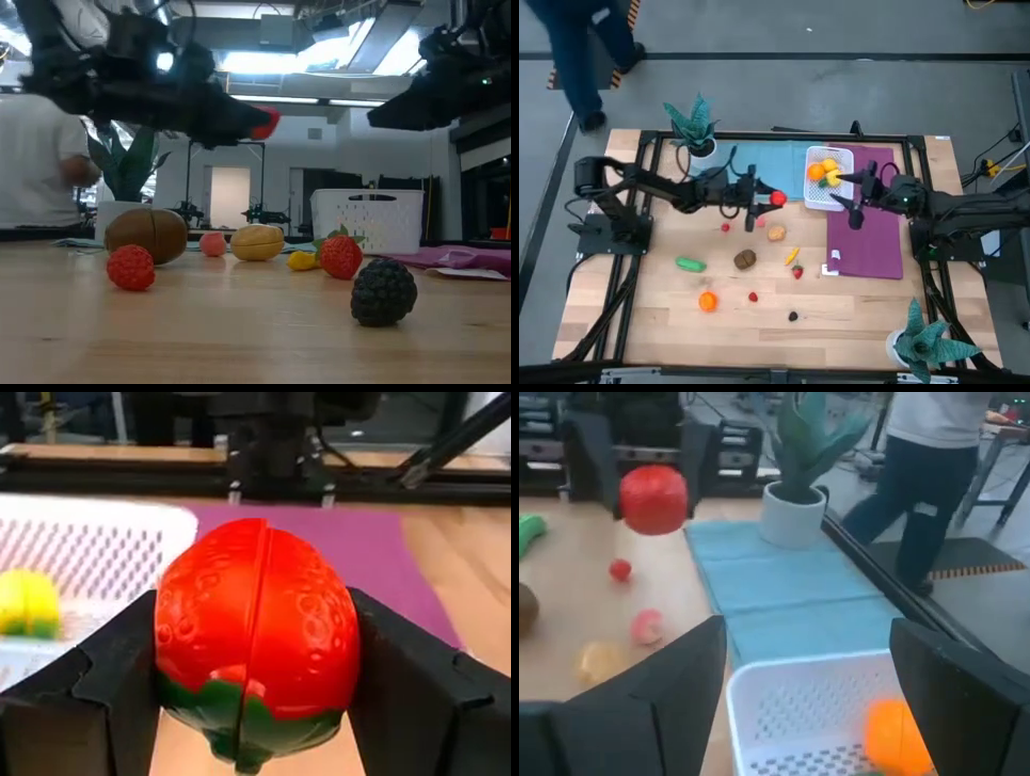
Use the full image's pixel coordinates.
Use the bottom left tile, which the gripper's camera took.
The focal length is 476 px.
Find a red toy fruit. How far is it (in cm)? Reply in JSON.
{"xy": [258, 632], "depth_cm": 7.8}
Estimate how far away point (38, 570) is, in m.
0.353
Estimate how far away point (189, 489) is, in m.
0.545
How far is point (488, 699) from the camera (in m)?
0.061
